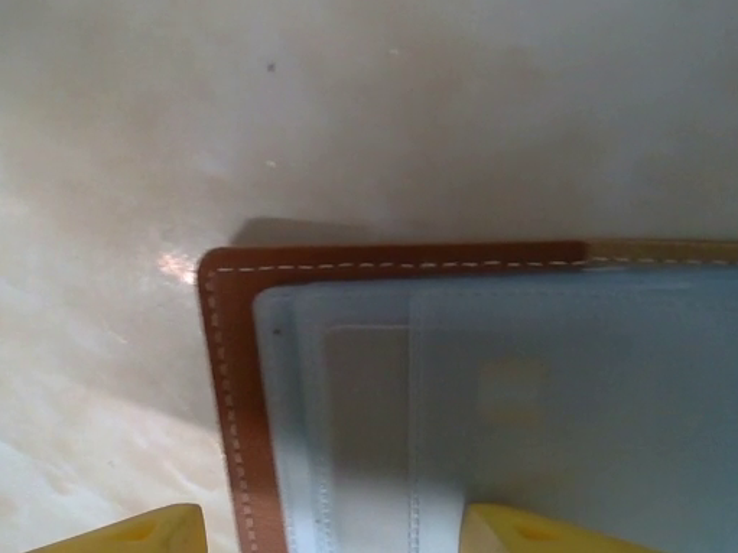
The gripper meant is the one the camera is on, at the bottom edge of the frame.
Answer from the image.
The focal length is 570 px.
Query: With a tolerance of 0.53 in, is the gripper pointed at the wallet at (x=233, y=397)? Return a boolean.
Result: False
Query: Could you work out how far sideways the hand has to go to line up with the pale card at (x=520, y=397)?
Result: About 2.7 cm right, I think.
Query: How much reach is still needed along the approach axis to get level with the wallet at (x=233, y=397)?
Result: 1.3 cm or so.
